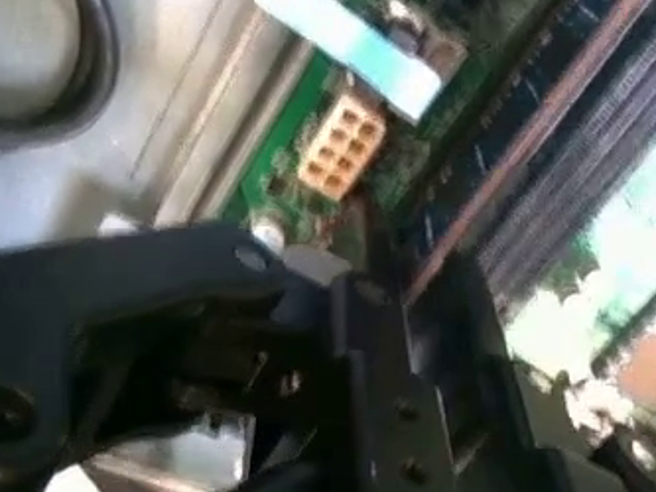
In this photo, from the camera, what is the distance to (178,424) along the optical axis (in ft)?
0.336

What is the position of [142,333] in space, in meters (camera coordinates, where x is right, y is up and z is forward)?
(-0.021, -0.010, 0.091)

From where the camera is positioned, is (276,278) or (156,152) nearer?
(276,278)

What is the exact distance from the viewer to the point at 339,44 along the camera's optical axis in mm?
137

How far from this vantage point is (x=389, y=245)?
14.5cm

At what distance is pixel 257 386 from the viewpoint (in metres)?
0.108

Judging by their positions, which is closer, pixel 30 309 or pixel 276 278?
pixel 30 309

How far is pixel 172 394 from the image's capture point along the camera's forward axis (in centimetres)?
10.2

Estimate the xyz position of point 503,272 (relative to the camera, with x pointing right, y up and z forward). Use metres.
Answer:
(0.039, -0.006, 0.169)

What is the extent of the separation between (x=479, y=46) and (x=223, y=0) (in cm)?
5.5

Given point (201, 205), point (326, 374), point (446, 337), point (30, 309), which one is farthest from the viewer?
point (201, 205)

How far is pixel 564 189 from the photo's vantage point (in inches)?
6.31

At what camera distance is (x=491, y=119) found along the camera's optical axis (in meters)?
0.144

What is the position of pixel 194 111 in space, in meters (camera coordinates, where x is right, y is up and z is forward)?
(-0.030, 0.030, 0.178)

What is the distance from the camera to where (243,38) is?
6.64 inches

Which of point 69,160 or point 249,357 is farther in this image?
point 69,160

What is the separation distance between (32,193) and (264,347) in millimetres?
106

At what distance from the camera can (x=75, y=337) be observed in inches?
3.18

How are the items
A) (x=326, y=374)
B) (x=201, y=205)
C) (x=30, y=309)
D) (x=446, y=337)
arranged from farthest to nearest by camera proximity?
(x=201, y=205) > (x=446, y=337) > (x=326, y=374) > (x=30, y=309)

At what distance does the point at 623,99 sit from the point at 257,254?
0.274ft

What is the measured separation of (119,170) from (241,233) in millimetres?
79

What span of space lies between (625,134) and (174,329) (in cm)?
10.3

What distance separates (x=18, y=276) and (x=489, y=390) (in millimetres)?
65
